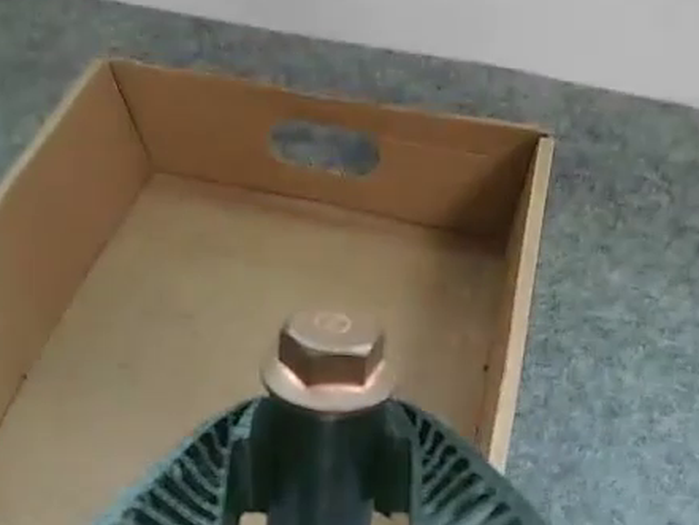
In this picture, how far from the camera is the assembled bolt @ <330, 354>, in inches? 4.2 inches
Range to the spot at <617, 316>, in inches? 11.5 inches
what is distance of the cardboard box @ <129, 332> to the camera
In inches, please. 11.7 inches
